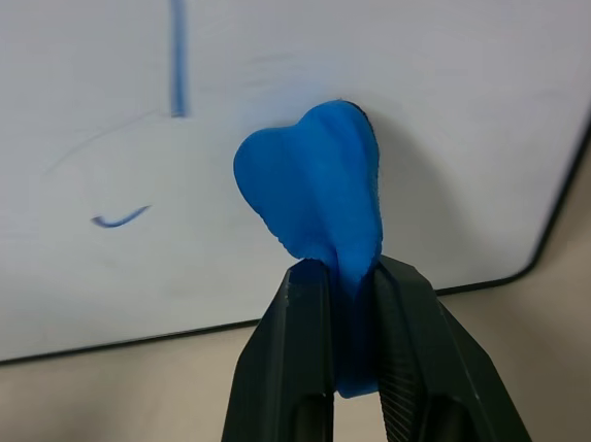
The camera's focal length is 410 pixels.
The z-distance from the camera to the drawings at 176,49 is 9.1 centimetres.
Between the blue eraser at 319,189 and the spot at pixel 151,393, the object deeper in the scene is the spot at pixel 151,393.
Comparing the spot at pixel 95,255 with the spot at pixel 51,10, the object at greater depth is the spot at pixel 95,255.
A string stretched from the spot at pixel 151,393 to the blue eraser at 319,189 would measure 12.8 centimetres.
Looking through the camera, the spot at pixel 472,155 is about 11.9 centimetres away.
From where the picture was taken, the spot at pixel 485,95 is about 10.5 centimetres away.
